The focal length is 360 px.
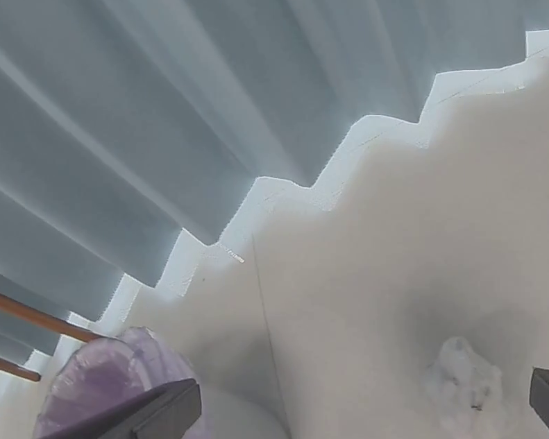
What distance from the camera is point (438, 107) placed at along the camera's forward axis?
0.57m

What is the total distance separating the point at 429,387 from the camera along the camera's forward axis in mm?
352

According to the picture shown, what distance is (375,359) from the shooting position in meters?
0.42

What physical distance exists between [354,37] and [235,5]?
0.554 feet

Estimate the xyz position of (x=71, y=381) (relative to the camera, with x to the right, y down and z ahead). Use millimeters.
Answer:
(-232, 175, 367)

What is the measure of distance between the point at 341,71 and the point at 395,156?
170mm

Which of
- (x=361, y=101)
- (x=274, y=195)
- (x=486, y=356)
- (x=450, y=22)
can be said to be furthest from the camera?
(x=274, y=195)

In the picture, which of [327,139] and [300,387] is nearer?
[300,387]

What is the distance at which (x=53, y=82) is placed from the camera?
1.414 ft

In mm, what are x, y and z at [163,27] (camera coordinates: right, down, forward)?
(-150, -239, 427)

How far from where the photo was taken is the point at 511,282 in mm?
363

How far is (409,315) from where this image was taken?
1.402ft

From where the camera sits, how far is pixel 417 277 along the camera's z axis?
44.5 cm

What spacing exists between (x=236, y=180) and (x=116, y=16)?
0.34 meters

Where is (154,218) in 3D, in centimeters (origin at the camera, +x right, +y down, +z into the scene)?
(-23.3, -0.2, 70.0)

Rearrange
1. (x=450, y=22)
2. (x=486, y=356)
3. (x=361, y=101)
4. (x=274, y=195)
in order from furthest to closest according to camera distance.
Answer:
(x=274, y=195)
(x=361, y=101)
(x=450, y=22)
(x=486, y=356)

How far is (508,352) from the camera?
0.33 m

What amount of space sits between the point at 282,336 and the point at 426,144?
0.38 m

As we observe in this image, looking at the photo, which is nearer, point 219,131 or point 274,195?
point 219,131

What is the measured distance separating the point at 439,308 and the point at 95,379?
0.41m

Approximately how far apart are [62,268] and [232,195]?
0.40 meters

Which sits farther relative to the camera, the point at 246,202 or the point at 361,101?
the point at 246,202

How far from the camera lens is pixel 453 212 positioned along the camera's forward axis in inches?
18.05
